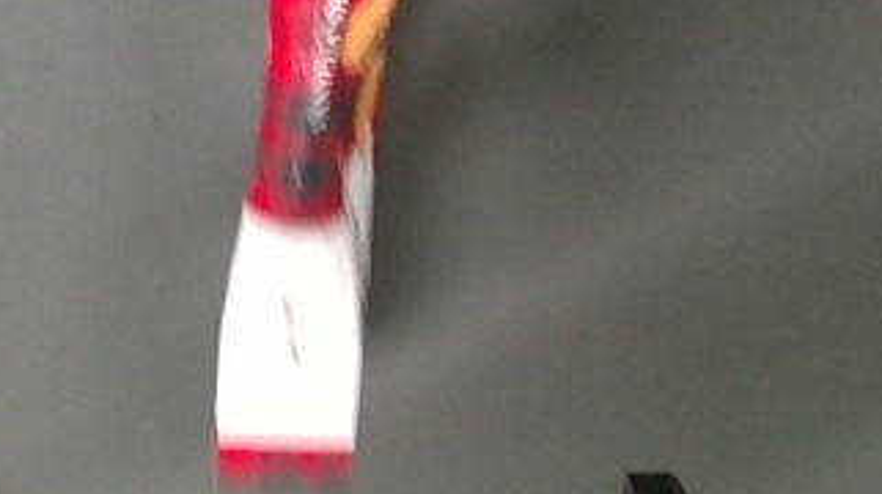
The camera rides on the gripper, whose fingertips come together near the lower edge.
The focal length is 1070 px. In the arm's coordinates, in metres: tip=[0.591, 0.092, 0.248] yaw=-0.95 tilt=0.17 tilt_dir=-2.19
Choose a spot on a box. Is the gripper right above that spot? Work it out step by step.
Box: at (333, 75)
Going straight down, the gripper lands at: (305, 176)
Offset right in the picture: about 0.009 m
Offset up in the picture: about 0.028 m
Picture right, in the arm's axes = (cos(yaw), sin(yaw)) = (cos(-0.95), sin(-0.95)) = (0.582, -0.813)
Picture up, in the arm's axes = (-sin(yaw), cos(yaw)) = (0.813, 0.582)
Move = offset right * picture right + offset up * picture up = 0.009 * (0.582, -0.813) + 0.028 * (0.813, 0.582) = (0.028, 0.009) m
Goal = tip + move = (0.591, 0.092) + (0.028, 0.009) = (0.619, 0.101) m
Distance to move = sqrt(0.028^2 + 0.009^2) = 0.029 m
Lined up (within 0.02 m)? 0.029 >= 0.02, so no
